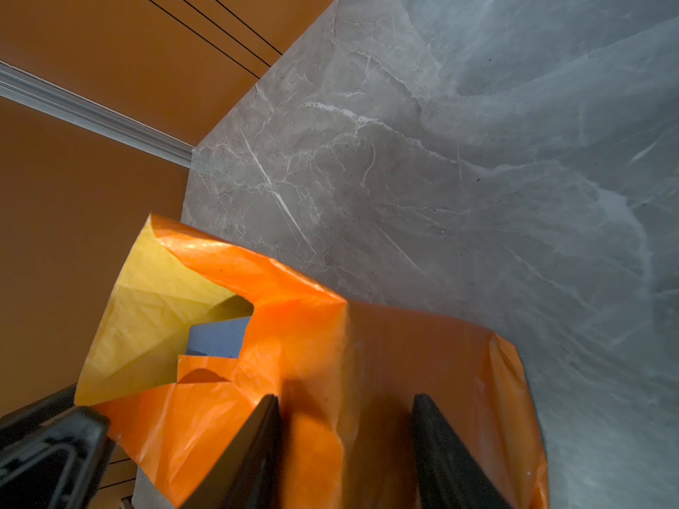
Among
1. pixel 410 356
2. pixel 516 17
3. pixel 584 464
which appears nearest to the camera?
pixel 410 356

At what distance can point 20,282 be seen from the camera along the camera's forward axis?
52.5 centimetres

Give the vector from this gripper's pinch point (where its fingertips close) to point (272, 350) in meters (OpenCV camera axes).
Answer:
(-0.023, -0.017, 0.002)

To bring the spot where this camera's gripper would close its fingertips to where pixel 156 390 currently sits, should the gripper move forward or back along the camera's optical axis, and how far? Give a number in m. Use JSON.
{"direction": "forward", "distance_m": 0.049}

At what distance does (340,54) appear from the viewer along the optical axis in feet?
1.098

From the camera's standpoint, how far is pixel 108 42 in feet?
1.561

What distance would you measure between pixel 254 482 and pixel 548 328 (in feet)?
0.509

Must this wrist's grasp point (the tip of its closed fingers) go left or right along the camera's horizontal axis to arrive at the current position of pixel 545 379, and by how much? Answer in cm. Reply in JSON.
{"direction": "right", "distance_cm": 10.7}

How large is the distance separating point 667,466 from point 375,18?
38.0 cm

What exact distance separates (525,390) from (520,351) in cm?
1.9

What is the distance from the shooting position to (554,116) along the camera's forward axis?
0.542 ft

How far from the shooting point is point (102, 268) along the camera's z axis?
60.2 centimetres

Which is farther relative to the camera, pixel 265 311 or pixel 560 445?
pixel 560 445

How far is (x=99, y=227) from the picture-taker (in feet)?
1.994

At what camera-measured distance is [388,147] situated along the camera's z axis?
0.255 m

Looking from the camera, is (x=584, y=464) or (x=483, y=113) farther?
(x=483, y=113)

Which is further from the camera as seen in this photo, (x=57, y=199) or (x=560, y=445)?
(x=57, y=199)

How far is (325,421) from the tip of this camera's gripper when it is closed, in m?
0.021

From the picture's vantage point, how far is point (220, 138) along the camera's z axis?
1.914 ft

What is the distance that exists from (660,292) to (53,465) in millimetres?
276

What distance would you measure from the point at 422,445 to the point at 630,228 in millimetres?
143

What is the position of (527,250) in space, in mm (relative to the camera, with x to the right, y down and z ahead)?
(110, -3, 164)

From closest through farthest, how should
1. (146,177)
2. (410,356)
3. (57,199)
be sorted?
(410,356) → (57,199) → (146,177)

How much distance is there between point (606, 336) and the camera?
13.4 cm

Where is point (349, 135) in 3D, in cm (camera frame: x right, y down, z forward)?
(1.1, -11.7, 29.6)

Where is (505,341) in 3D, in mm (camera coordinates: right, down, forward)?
(91, 45, 157)

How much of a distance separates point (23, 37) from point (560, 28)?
76.0 cm
